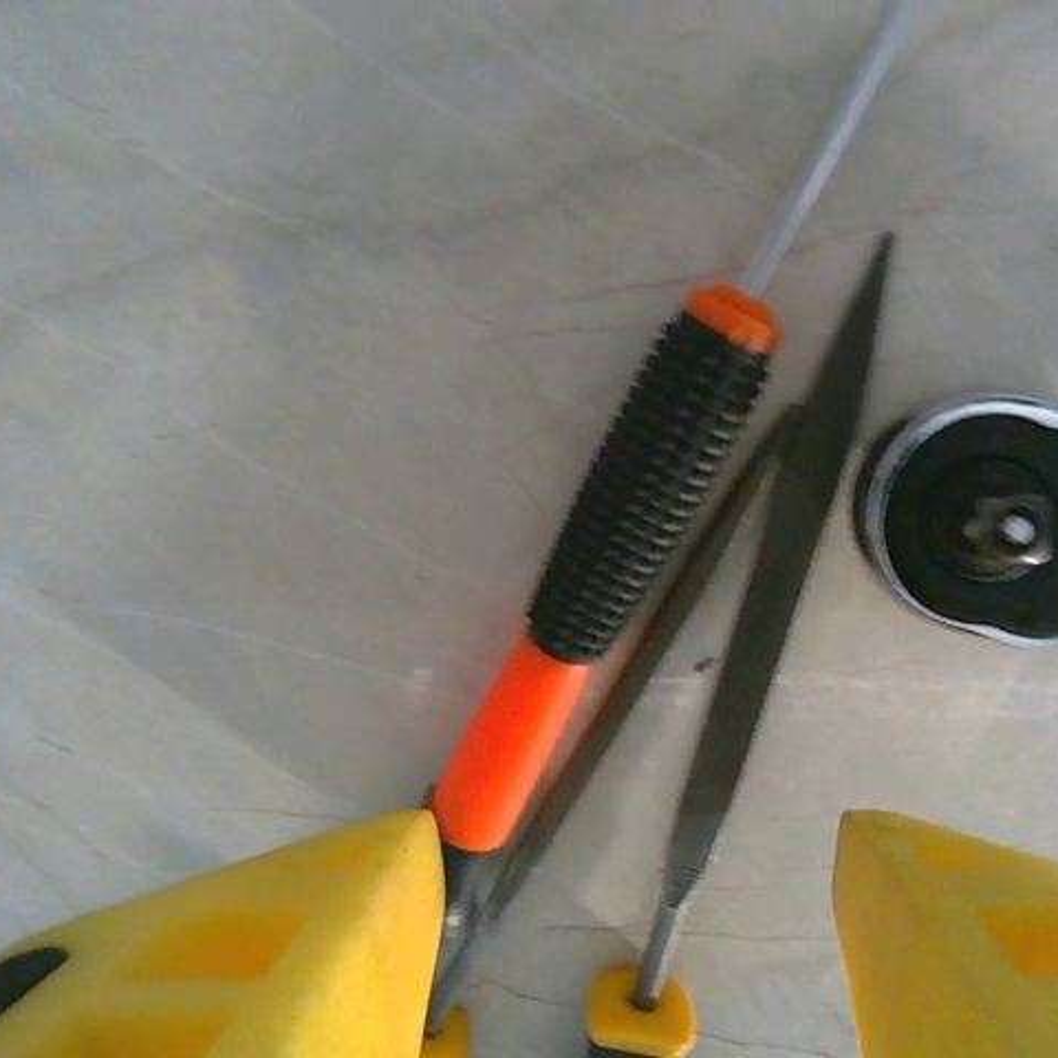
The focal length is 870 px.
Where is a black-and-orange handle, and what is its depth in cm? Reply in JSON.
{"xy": [679, 419], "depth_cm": 9.2}
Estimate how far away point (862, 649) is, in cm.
11.4
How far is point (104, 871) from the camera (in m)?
0.133
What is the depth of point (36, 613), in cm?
11.6
